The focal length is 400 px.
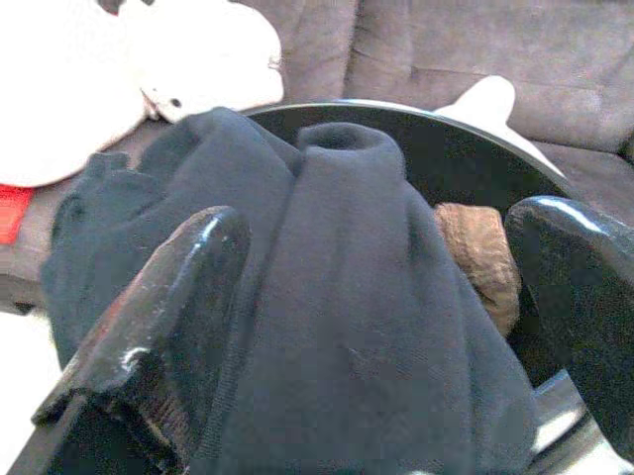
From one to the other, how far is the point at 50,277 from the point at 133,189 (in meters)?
0.055

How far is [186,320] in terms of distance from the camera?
6.5cm

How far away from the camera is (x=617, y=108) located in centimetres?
89.7

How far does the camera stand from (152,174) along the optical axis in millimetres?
200

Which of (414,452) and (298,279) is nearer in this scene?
(414,452)

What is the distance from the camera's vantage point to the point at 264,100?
798 millimetres

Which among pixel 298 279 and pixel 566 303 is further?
pixel 298 279

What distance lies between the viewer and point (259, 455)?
0.095 m

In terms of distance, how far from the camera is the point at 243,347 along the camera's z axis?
109mm

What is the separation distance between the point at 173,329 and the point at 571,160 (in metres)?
1.024

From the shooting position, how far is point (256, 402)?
9.9 centimetres

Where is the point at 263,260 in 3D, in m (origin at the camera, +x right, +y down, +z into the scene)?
(-0.018, 0.009, 0.134)

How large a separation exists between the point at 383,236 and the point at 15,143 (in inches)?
26.97

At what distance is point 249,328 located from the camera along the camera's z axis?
113 millimetres

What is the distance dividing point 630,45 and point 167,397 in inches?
45.20

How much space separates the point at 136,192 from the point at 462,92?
89.4 centimetres

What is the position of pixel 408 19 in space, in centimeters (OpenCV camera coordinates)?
(20.7, -49.3, 90.6)

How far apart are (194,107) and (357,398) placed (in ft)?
2.578

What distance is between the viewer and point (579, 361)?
3.19 inches

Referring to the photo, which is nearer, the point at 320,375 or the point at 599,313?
the point at 599,313

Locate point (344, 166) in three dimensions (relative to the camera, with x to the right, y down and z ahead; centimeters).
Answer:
(1.1, -2.9, 17.2)

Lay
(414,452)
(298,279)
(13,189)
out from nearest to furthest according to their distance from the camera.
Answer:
(414,452) < (298,279) < (13,189)

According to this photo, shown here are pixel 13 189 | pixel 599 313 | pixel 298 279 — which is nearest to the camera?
pixel 599 313
